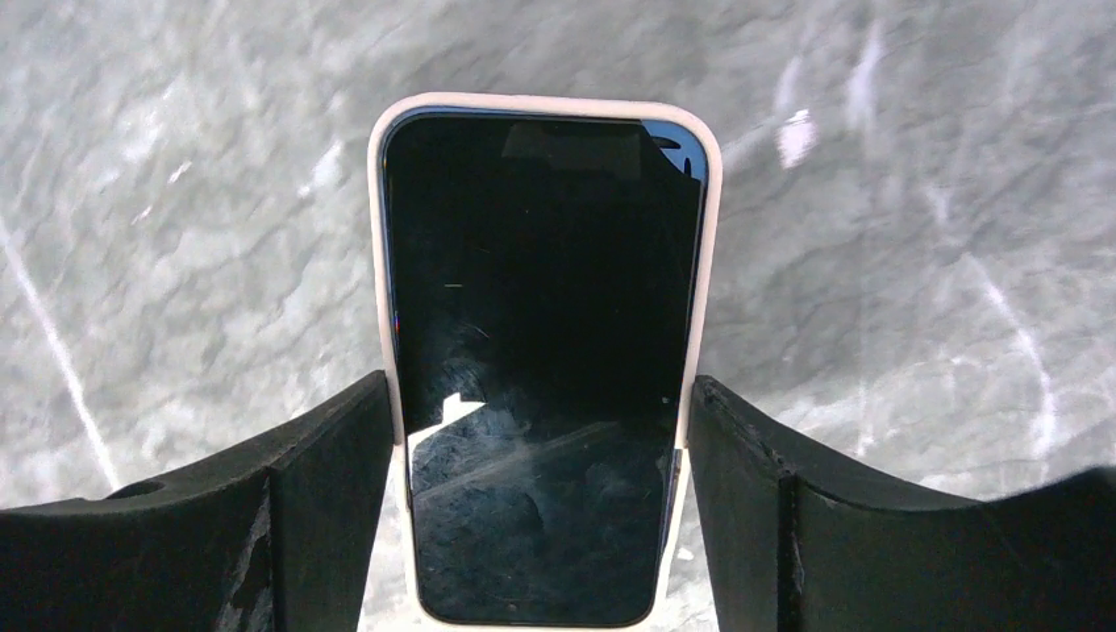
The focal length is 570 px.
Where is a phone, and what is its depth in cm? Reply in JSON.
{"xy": [548, 196], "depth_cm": 12.3}
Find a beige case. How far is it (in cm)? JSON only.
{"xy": [513, 104], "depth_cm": 11.9}
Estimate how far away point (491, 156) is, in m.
0.120
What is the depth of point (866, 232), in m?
0.133
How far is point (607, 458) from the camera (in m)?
0.147
